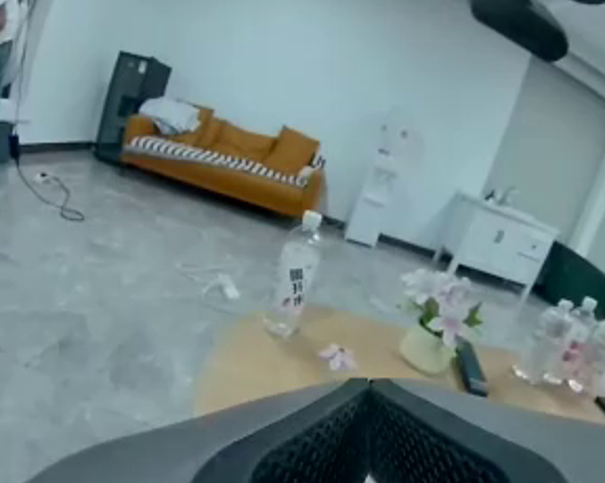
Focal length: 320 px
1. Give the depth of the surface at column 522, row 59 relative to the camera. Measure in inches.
~97.6 in.
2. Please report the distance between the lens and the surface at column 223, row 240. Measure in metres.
~2.063 m.
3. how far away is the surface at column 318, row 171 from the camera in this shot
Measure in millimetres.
~2806 mm.
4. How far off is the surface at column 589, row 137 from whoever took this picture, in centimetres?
~267.1 cm.
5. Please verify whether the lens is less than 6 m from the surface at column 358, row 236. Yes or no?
Yes.
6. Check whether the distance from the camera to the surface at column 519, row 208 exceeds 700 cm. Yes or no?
No.
